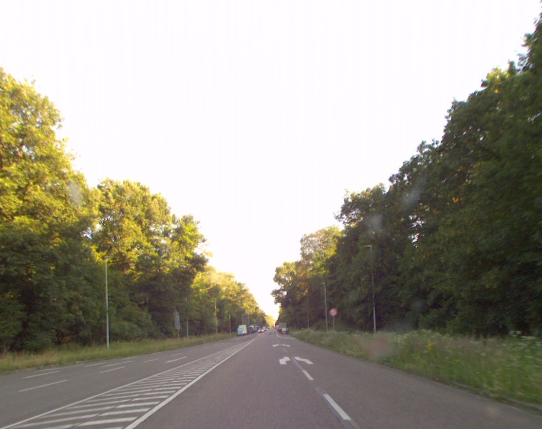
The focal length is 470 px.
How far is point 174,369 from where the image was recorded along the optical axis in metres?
19.1

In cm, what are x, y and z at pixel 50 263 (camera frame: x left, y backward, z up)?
(1464, -3102, -320)

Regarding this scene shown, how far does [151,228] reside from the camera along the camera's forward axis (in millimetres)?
61949

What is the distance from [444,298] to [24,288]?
32436mm

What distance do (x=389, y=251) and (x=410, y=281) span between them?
1333cm

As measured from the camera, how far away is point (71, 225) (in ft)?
107

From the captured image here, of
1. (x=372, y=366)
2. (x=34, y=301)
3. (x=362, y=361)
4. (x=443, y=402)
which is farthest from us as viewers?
(x=34, y=301)

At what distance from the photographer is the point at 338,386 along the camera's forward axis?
474 inches

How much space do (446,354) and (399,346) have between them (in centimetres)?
458

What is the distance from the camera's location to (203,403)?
369 inches

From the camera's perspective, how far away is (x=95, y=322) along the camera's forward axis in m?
41.4

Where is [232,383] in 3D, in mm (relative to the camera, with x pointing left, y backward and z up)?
(1139, -12905, -4759)

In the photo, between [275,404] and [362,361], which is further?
[362,361]

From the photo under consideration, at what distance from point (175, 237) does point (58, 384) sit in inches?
1928

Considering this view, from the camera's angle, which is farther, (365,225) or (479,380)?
(365,225)

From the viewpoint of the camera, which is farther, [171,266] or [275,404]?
[171,266]

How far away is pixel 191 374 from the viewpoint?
15.8 m

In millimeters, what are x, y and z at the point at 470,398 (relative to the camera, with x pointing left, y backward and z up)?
(-4521, -10209, -4078)

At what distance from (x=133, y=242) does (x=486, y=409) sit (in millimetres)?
57487

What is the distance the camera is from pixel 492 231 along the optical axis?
21.1m

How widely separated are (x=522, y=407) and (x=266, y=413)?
15.4ft

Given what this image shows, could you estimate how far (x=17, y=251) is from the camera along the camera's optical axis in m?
29.8

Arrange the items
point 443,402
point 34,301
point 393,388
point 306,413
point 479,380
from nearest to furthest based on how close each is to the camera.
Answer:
1. point 306,413
2. point 443,402
3. point 479,380
4. point 393,388
5. point 34,301
